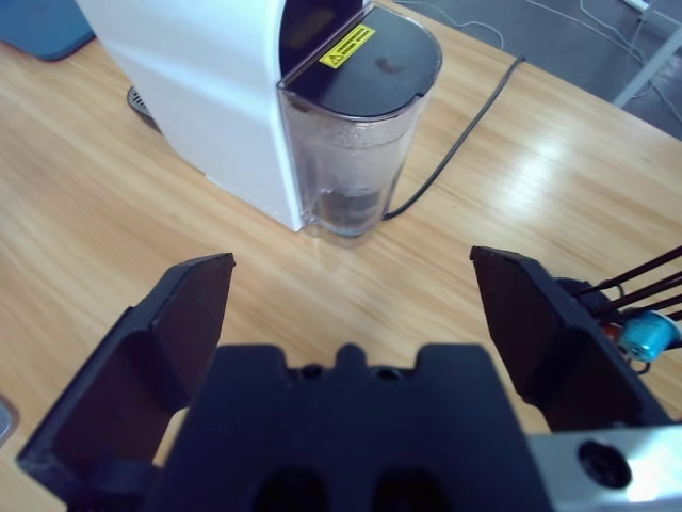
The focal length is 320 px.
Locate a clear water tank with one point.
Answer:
[357,160]

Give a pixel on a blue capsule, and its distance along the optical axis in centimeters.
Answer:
(649,336), 20.2 centimeters

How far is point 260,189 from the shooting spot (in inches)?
11.49

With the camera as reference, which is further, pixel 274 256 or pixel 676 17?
pixel 676 17

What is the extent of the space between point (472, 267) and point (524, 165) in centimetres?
16.1

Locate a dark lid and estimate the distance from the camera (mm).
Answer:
[368,64], 188 mm

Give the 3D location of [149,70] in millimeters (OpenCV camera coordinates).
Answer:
(-152, -151, 237)

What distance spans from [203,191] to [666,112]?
95.75 inches

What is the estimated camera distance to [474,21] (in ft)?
5.827

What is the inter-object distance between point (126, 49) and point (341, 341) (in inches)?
11.39

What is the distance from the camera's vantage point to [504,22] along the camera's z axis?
1795 mm

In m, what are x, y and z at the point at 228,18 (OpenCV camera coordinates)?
(-0.063, -0.131, 0.163)

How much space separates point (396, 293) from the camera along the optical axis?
0.314 m

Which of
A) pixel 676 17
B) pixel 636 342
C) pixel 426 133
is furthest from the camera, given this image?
pixel 676 17

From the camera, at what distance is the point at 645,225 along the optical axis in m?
0.363

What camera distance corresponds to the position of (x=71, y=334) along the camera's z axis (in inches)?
10.99

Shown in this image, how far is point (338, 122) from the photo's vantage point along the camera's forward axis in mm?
176

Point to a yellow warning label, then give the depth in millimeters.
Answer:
(354, 44), 195 millimeters

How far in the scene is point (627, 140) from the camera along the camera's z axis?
414mm

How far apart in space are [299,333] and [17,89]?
19.44 inches

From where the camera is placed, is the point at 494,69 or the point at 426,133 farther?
the point at 494,69

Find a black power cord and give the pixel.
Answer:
(458,144)
